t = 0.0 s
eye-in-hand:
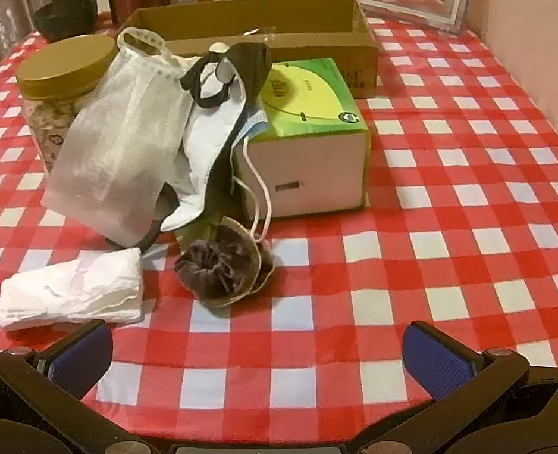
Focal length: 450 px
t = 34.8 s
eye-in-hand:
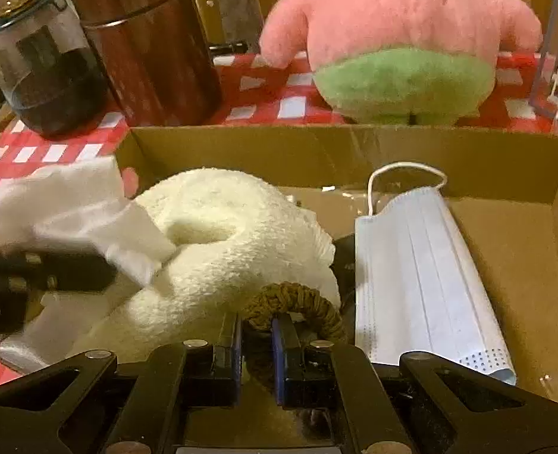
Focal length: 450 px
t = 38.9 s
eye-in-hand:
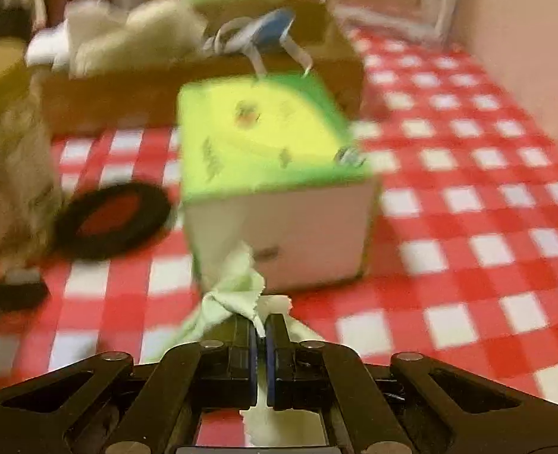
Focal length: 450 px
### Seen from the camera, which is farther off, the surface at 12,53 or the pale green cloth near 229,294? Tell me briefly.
It would be the surface at 12,53.

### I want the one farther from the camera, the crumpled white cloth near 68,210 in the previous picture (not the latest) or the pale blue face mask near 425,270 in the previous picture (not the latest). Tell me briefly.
Probably the pale blue face mask.

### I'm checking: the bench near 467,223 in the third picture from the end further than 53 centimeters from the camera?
No

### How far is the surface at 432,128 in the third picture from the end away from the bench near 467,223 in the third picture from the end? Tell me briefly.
Roughly 14.1 centimeters in a straight line.

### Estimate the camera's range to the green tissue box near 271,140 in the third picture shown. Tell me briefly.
It's 22.7 centimeters away.

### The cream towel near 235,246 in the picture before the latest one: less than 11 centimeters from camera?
No

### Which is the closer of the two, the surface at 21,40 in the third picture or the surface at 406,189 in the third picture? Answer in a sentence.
The surface at 406,189 in the third picture is in front.

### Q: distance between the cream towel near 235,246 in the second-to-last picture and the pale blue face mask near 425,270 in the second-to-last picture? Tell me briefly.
approx 9.3 centimeters

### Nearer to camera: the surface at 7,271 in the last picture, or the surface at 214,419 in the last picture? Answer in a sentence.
Pretty sure it's the surface at 214,419 in the last picture.

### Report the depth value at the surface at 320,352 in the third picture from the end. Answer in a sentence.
The camera is 27.1 centimeters from the surface at 320,352 in the third picture from the end.

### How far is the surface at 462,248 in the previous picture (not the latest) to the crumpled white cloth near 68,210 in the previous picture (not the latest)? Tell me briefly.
Around 18.6 centimeters, point to point.

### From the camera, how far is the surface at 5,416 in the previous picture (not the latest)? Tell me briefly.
Maybe 6.2 centimeters.

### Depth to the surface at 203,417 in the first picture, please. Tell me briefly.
Somewhere near 24.3 centimeters.

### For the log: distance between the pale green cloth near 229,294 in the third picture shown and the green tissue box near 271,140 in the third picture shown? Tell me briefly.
About 9.7 centimeters.

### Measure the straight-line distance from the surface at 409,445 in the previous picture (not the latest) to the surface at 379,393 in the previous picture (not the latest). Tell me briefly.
Somewhere around 1.7 centimeters.

